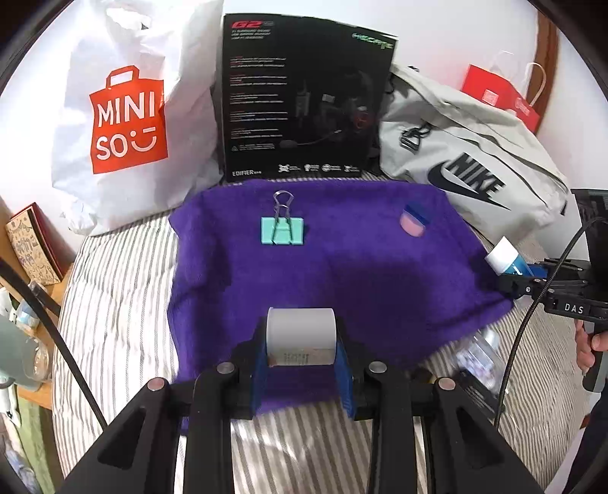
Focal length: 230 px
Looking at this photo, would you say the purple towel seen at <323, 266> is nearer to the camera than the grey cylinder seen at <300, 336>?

No

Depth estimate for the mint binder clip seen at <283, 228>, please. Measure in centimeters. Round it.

23 cm

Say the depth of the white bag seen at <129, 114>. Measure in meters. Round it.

0.13 m

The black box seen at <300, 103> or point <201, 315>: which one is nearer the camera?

Point <201, 315>

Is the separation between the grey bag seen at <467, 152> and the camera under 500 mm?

Yes

